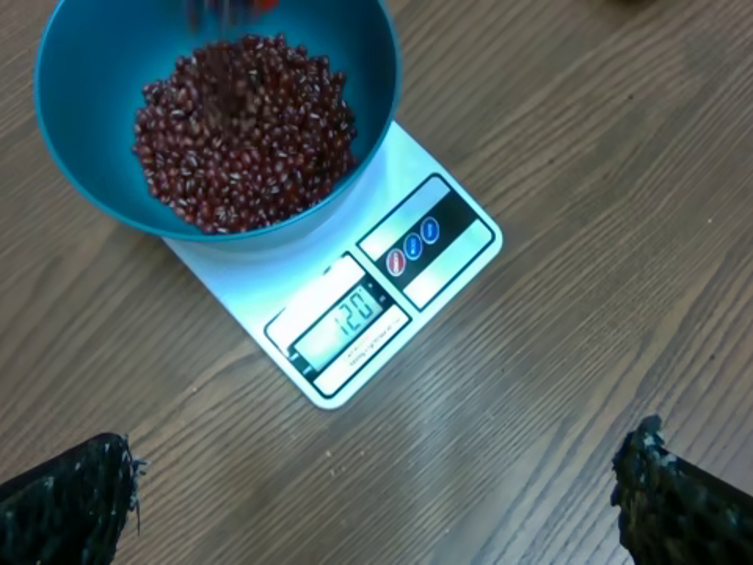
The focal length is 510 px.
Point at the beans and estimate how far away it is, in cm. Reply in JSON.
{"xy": [247, 134], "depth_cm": 27.7}
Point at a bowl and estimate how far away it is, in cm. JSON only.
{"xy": [82, 94], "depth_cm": 25.5}
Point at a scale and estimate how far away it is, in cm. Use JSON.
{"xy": [427, 291], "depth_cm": 30.3}
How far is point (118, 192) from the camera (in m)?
0.25
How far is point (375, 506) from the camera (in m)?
0.29
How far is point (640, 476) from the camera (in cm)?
8.9
